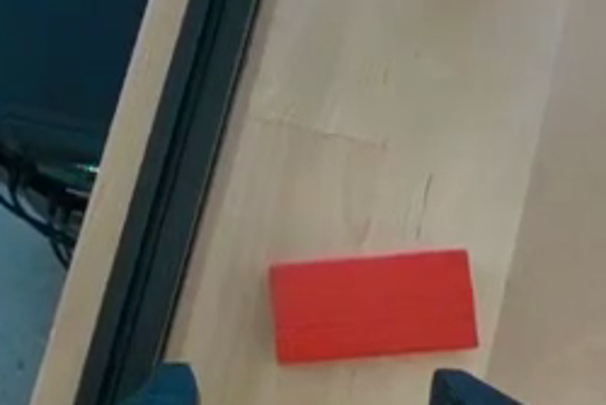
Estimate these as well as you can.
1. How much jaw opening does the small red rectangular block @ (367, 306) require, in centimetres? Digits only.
2.9
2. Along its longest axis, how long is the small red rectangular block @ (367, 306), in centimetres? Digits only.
5.9
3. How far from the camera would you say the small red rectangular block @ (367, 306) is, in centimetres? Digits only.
23.7
